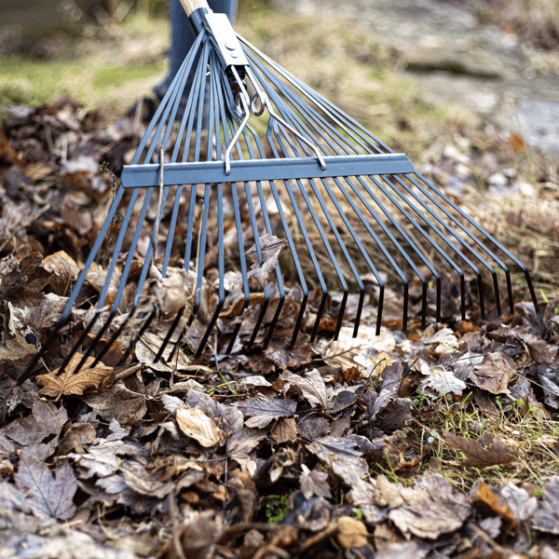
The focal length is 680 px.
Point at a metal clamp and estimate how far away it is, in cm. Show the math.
Position in the image: (224, 40)
Endpoints: (211, 12), (238, 65)
Size in the image = sqrt((238 - 211)^2 + (65 - 12)^2) = 59 px
Physical size: about 6.4 cm
Distance from the camera = focal length * physical size / size in the image = 680 * 6.4 / 59 = 73.8 cm
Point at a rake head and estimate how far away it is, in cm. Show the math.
Position in the image: (268, 218)
Endpoints: (108, 218), (525, 270)
Size in the image = sqrt((525 - 108)^2 + (270 - 218)^2) = 420 px
Physical size: about 44.0 cm
Distance from the camera = focal length * physical size / size in the image = 680 * 44.0 / 420 = 71.2 cm
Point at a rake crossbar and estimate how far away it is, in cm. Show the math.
Position in the image: (264, 170)
Endpoints: (121, 176), (412, 165)
Size in the image = sqrt((412 - 121)^2 + (176 - 165)^2) = 291 px
Physical size: about 28.2 cm
Distance from the camera = focal length * physical size / size in the image = 680 * 28.2 / 291 = 65.9 cm
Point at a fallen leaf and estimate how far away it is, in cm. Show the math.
Position in the image: (430, 508)
Endpoints: (388, 517), (467, 499)
Size in the image = sqrt((467 - 388)^2 + (517 - 499)^2) = 81 px
Physical size: about 6.1 cm
Distance from the camera = focal length * physical size / size in the image = 680 * 6.1 / 81 = 51.2 cm
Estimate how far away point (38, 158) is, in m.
0.922
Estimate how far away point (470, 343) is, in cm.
67.7
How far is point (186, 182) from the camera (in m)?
0.636
